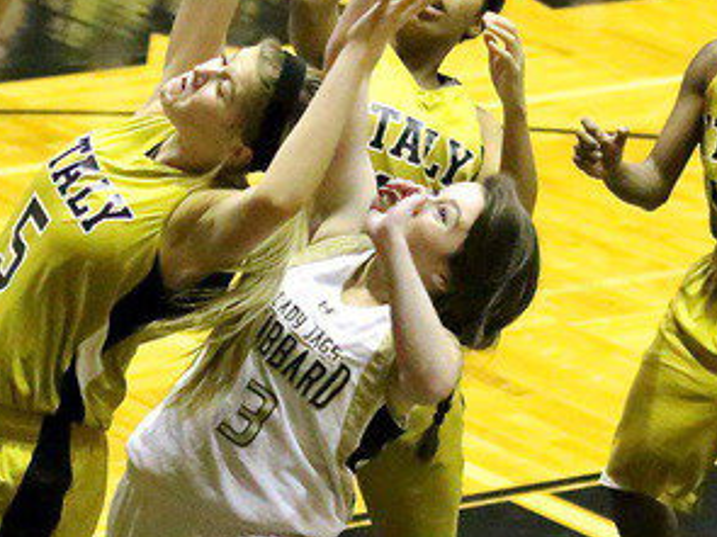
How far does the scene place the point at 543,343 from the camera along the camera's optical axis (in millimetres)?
15016

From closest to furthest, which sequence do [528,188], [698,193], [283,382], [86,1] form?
1. [283,382]
2. [528,188]
3. [698,193]
4. [86,1]

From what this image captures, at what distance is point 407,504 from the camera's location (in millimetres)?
10127

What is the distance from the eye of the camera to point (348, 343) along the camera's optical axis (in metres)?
8.74

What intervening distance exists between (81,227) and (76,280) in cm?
9

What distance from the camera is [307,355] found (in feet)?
28.7

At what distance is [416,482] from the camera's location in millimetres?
10096

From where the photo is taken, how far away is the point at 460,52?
64.5ft

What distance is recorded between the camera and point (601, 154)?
1102cm

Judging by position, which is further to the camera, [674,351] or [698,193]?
[698,193]

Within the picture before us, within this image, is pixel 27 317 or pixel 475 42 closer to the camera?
pixel 27 317

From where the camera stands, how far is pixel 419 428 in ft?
31.8

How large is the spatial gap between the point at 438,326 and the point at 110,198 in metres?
0.56

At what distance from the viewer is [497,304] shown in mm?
8731

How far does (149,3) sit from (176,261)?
1204 centimetres

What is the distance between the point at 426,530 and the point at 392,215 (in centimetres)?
173

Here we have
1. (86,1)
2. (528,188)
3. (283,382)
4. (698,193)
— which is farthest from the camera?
(86,1)

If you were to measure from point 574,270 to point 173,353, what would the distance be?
60.6 inches

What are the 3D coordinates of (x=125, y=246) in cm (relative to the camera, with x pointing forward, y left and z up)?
(865, 36, 3)

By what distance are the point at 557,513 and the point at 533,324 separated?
2.33 meters

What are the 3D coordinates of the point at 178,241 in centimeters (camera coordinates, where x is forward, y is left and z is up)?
(854, 27, 4)

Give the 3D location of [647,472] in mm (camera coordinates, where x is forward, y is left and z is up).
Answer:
(11087, -572, -404)

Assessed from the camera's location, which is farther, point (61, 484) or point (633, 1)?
point (633, 1)
